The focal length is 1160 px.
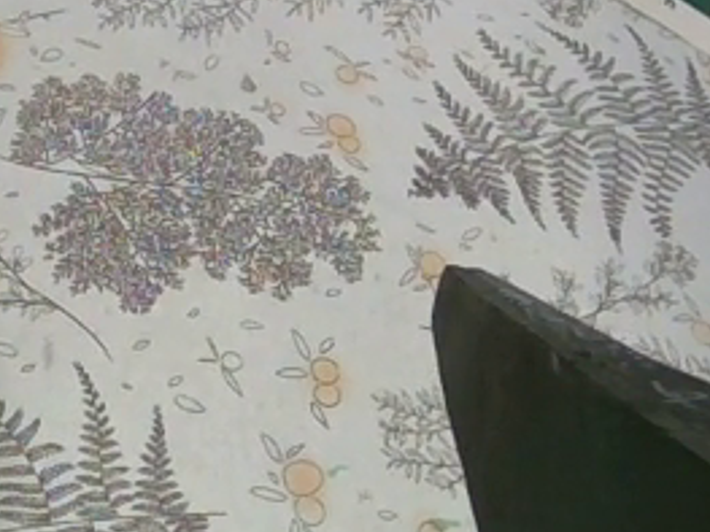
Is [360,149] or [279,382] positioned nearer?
[279,382]

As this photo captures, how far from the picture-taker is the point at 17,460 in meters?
0.334

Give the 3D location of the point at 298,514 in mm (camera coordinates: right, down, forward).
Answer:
(-19, 75, 364)

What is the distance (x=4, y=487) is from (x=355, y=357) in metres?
0.124

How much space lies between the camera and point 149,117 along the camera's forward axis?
1.318 ft

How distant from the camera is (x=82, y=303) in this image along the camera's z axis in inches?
14.28

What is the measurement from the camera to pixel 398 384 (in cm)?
39.7

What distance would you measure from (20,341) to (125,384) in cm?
3.5

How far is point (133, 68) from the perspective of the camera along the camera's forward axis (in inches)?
16.02

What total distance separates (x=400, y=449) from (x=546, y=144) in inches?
5.67

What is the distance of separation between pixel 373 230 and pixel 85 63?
0.386 feet

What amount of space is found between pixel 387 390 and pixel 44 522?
0.122 metres

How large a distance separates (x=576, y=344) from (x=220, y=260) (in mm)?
278

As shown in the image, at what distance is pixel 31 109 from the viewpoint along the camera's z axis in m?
0.384

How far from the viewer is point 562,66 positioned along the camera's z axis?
0.489 metres

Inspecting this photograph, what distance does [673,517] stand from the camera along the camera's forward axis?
9.6 centimetres

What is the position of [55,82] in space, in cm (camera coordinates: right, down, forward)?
(-10.4, -6.4, 39.2)

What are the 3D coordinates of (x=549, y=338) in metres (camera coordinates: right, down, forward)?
(0.018, 0.007, 0.120)

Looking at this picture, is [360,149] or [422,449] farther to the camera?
[360,149]

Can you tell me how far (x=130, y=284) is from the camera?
372 millimetres
